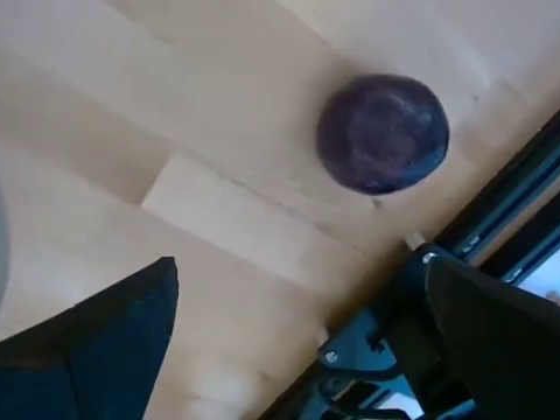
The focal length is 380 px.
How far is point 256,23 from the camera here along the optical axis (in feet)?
0.620

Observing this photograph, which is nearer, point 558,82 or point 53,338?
point 53,338

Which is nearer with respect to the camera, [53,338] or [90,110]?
[53,338]

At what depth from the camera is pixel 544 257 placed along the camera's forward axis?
26.4cm

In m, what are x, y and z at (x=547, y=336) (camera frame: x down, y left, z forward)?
(0.023, -0.048, 0.068)

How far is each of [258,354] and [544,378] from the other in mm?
254

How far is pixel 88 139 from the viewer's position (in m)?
0.206

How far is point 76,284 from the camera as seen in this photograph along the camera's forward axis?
249mm

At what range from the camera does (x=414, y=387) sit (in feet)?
0.787

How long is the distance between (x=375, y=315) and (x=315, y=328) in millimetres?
49

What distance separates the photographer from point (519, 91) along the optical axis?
0.725 feet

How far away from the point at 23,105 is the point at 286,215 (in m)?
0.158

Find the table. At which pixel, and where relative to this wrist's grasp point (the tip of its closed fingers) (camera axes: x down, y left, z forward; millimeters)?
(252, 228), offset (-6, 27, 135)

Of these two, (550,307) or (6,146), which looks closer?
(550,307)

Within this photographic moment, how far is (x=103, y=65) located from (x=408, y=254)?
221mm

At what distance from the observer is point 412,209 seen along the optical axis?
251 millimetres

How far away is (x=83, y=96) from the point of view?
0.195 m

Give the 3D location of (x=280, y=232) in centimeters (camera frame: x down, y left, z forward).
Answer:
(1.5, 0.0, 24.9)
